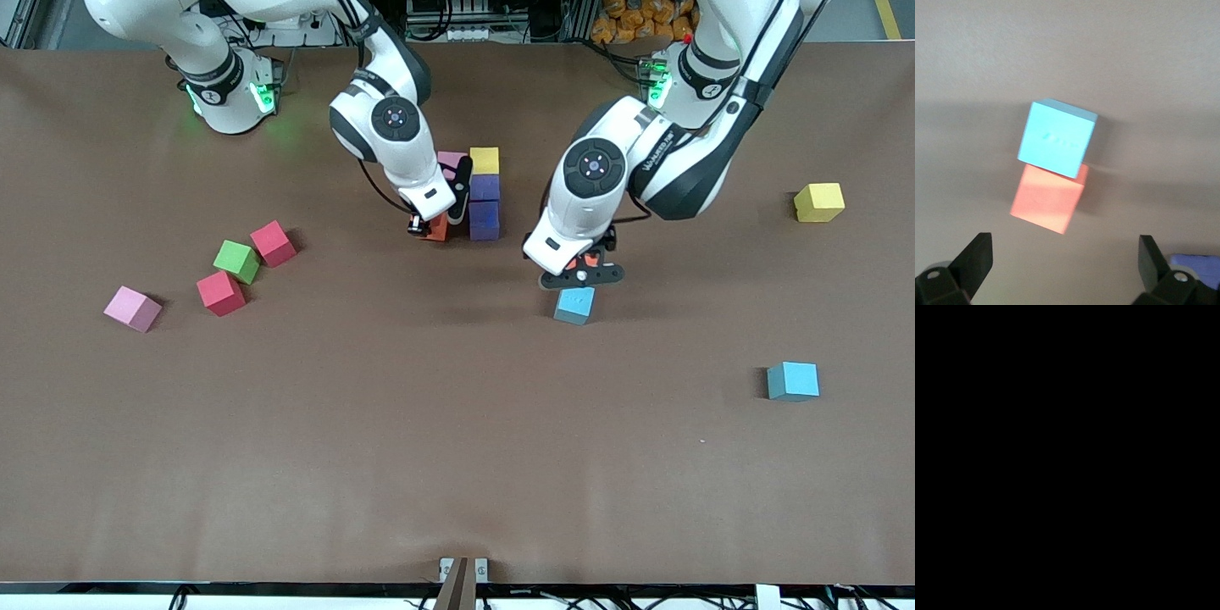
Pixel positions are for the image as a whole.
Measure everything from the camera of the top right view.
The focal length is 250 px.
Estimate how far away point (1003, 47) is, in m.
0.27
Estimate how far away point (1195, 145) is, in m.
0.28
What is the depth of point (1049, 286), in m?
0.36
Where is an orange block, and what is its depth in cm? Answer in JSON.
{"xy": [1047, 201], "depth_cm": 25.6}
